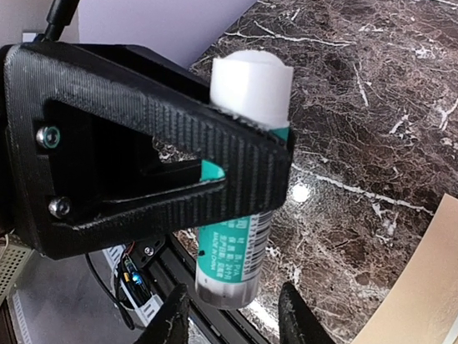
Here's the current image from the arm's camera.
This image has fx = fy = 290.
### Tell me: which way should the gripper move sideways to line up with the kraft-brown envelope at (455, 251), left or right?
right

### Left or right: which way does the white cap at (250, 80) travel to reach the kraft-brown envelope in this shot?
right

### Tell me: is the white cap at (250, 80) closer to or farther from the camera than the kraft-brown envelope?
closer

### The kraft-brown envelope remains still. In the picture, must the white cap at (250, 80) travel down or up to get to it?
down

